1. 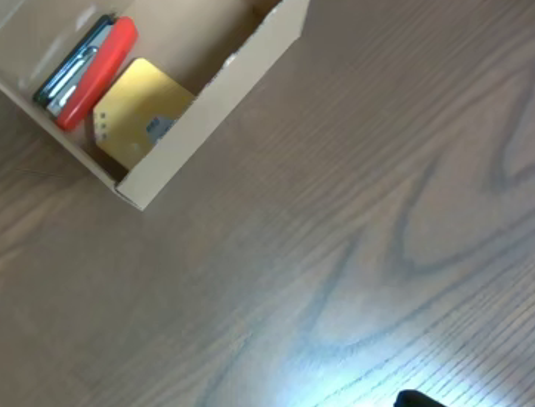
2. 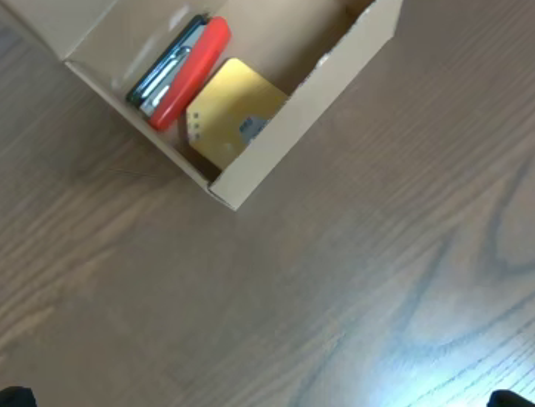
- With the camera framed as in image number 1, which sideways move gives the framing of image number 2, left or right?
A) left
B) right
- A
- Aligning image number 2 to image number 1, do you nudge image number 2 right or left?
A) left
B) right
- A
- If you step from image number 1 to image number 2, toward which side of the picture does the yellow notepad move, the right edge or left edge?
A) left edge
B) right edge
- B
